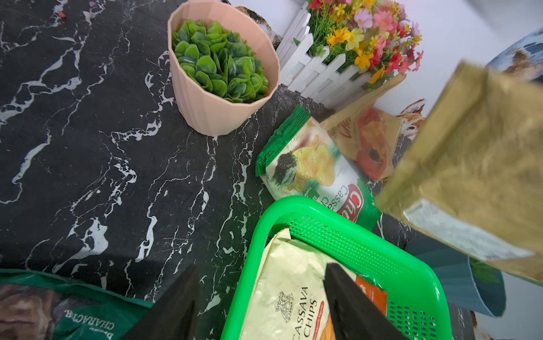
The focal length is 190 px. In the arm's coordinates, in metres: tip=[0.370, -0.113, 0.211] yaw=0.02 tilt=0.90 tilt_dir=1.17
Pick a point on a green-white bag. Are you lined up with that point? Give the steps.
Green-white bag: at (308, 170)
Going straight down, the gripper lands at: (199, 249)
Error right in the picture: about 0.183 m
Error up in the picture: about 0.126 m
Picture right, in the arm's axes = (cos(yaw), sin(yaw)) = (cos(0.02), sin(0.02)) = (1.000, 0.020)
Picture up, in the arm's axes = (-sin(yaw), cos(yaw)) = (-0.020, 1.000)
Move = error right * picture right + error up * picture up = 0.183 * (1.000, 0.020) + 0.126 * (-0.020, 1.000) = (0.180, 0.130) m
New position = tip + move = (0.370, -0.113) + (0.180, 0.130) = (0.550, 0.017) m
Length of the move = sqrt(0.180^2 + 0.130^2) = 0.222 m
Lined up (within 0.02 m)? 0.222 >= 0.02, so no
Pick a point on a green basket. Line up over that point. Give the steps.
Green basket: at (366, 252)
Going straight down, the gripper lands at: (199, 249)
Error right in the picture: about 0.248 m
Error up in the picture: about -0.008 m
Picture right, in the arm's axes = (cos(yaw), sin(yaw)) = (cos(0.02), sin(0.02)) = (1.000, 0.020)
Picture up, in the arm's axes = (-sin(yaw), cos(yaw)) = (-0.020, 1.000)
Move = error right * picture right + error up * picture up = 0.248 * (1.000, 0.020) + (-0.008) * (-0.020, 1.000) = (0.248, -0.003) m
New position = tip + move = (0.370, -0.113) + (0.248, -0.003) = (0.618, -0.116) m
Length of the move = sqrt(0.248^2 + (-0.003)^2) = 0.248 m
Lined up to begin with (within 0.02 m)? 0.248 >= 0.02, so no
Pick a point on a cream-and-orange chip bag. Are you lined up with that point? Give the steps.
Cream-and-orange chip bag: at (287, 293)
Going straight down, the gripper lands at: (199, 249)
Error right in the picture: about 0.119 m
Error up in the picture: about -0.055 m
Picture right, in the arm's axes = (cos(yaw), sin(yaw)) = (cos(0.02), sin(0.02)) = (1.000, 0.020)
Picture up, in the arm's axes = (-sin(yaw), cos(yaw)) = (-0.020, 1.000)
Move = error right * picture right + error up * picture up = 0.119 * (1.000, 0.020) + (-0.055) * (-0.020, 1.000) = (0.120, -0.053) m
New position = tip + move = (0.370, -0.113) + (0.120, -0.053) = (0.490, -0.166) m
Length of the move = sqrt(0.120^2 + (-0.053)^2) = 0.131 m
Lined up (within 0.02 m)? 0.131 >= 0.02, so no
